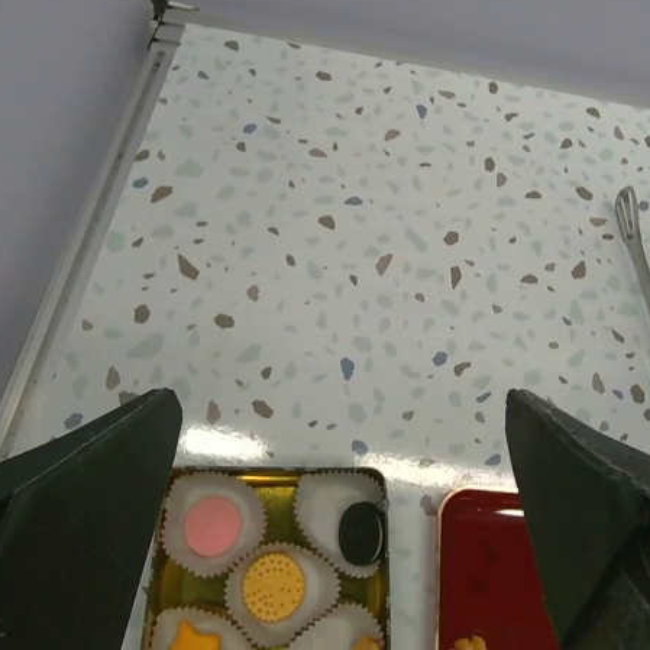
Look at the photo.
Question: L/R offset to the glossy red tray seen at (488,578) from the tips (millimeters)? Leave out the unit. Count right as positive.
Answer: 105

Question: How close are the fingertips to the yellow cookie seen at (272,581), distance-wise (millimeters)? Leave out the unit.
Answer: 337

Question: Give me the fingertip distance to the pink cookie seen at (214,518). [millimeters] Leave out the unit.
Answer: 336

Question: Quick check: fingertips to the glossy red tray, along the approach axis, how far (millimeters)? Leave out the unit.
Answer: 60

